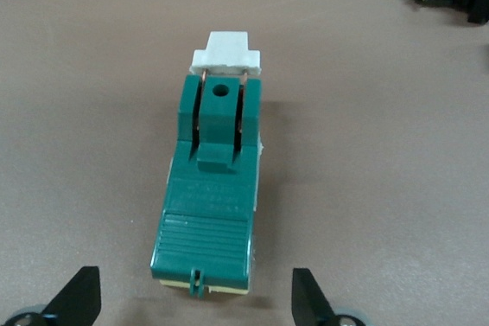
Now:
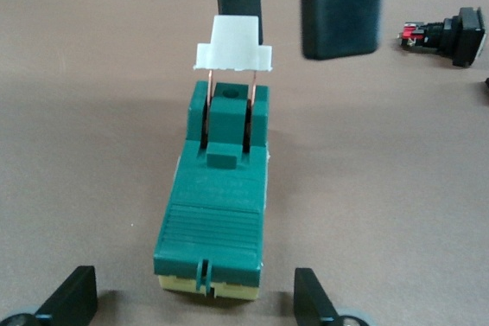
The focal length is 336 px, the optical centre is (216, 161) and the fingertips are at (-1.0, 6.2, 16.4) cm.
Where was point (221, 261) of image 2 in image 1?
[212, 271]
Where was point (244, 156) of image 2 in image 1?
[235, 158]
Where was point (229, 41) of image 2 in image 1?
[222, 47]
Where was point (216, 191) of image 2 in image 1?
[207, 198]
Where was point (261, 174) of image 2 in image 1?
[251, 178]
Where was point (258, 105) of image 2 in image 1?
[249, 104]
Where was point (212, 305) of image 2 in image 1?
[208, 300]
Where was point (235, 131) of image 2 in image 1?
[226, 130]
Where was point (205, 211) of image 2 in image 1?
[196, 220]
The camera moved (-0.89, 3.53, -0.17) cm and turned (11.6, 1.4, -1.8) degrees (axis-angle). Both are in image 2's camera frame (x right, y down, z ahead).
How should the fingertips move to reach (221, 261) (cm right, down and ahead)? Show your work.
Same point in image 1: (212, 271)
Lens distortion: small
Corrected for the turn = (212, 271) rotated by (-11.6, -1.4, 1.8) degrees = (198, 353)
Parallax in y = 353 - 261 = 92 px
Pixels from centre = 353 - 161 = 192 px
Depth = (focal length * move down - pixels from centre * move ahead) / parallax = (336 * 3.53 - 192 * (-0.17)) / 92 = (1186.08 - (-32.64)) / 92 = 1218.72 / 92 = 13.2 cm
Right of the camera = (x - centre x) * depth / focal length = (221 - 216) * 13.2 / 336 = 0.2 cm
Down from the camera = (y - centre y) * depth / focal length = (261 - 161) * 13.2 / 336 = 3.9 cm
Offset = (right, down, depth) - fingertips = (0.2, 3.9, 13.2) - (-1.0, 6.2, 16.4) = (1.2, -2.3, -3.2) cm
Would closing now pinch that exact spot? no
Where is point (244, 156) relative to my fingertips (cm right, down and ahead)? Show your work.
Same point in image 1: (235, 158)
Lens distortion: small
Corrected for the turn = (235, 158) rotated by (-11.6, -1.4, 1.8) degrees = (226, 227)
Parallax in y = 227 - 156 = 71 px
Pixels from centre = 227 - 161 = 66 px
Depth = (focal length * move down - pixels from centre * move ahead) / parallax = (336 * 3.53 - 66 * (-0.17)) / 71 = (1186.08 - (-11.22)) / 71 = 1197.3 / 71 = 16.9 cm
Right of the camera = (x - centre x) * depth / focal length = (244 - 216) * 16.9 / 336 = 1.4 cm
Down from the camera = (y - centre y) * depth / focal length = (156 - 161) * 16.9 / 336 = -0.3 cm
Offset = (right, down, depth) - fingertips = (1.4, -0.3, 16.9) - (-1.0, 6.2, 16.4) = (2.4, -6.5, 0.5) cm
Would closing now pinch that exact spot? no
